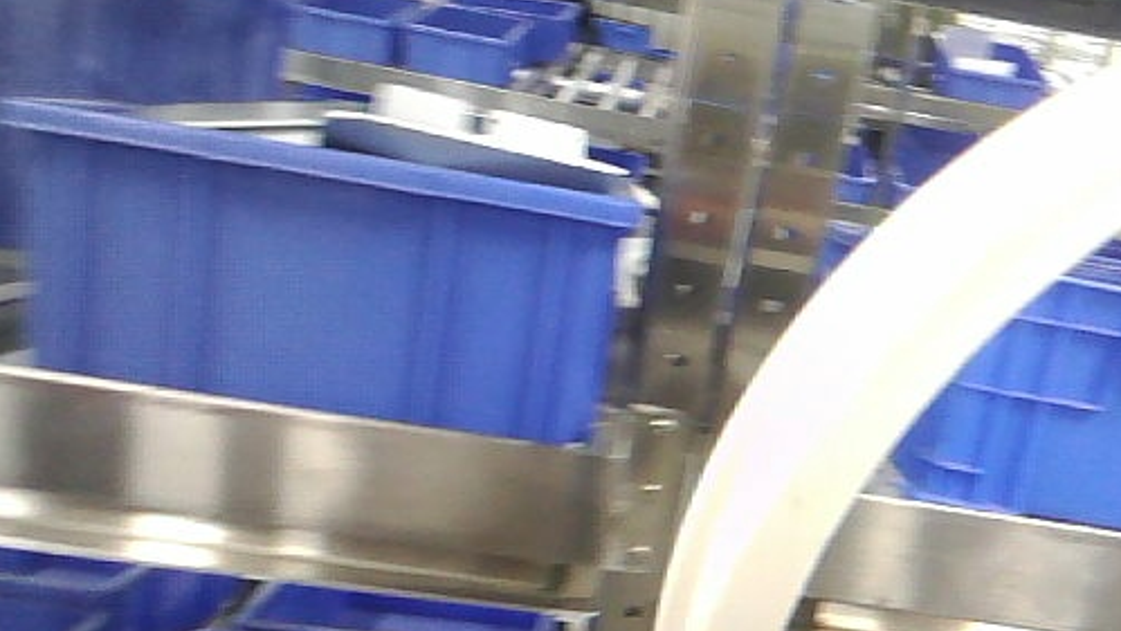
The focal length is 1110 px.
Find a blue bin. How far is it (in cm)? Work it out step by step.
Pixel: (241, 266)
Opposite edges: (30, 232), (609, 326)
Span in pixels = √((609 - 30)² + (326 - 232)²) = 587 px
Real span ≈ 33.6 cm
Distance = focal length · real span / span in pixels = 1110 · 33.6 / 587 = 63.5 cm
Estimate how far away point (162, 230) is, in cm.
64.1
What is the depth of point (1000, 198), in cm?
9.0
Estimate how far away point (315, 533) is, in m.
0.65
